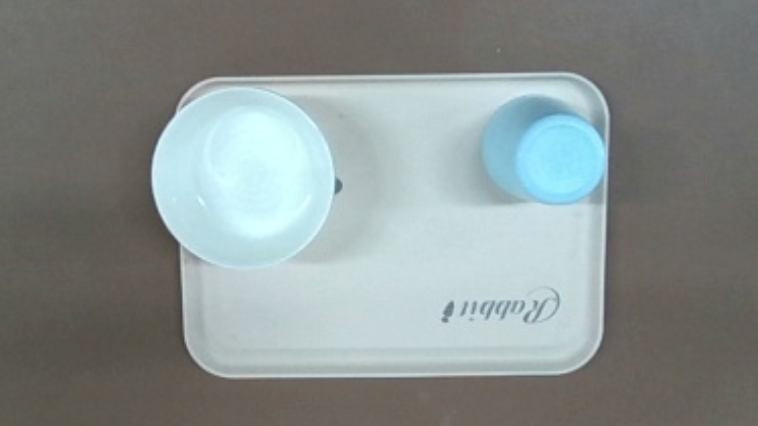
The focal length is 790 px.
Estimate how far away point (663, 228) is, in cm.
57.0
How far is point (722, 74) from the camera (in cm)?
55.4
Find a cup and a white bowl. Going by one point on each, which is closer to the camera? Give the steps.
Cup: pixel (540, 151), depth ≈ 47.7 cm
White bowl: pixel (244, 171), depth ≈ 55.1 cm
Comparison: 47.7 < 55.1
Answer: cup
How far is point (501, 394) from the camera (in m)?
0.588
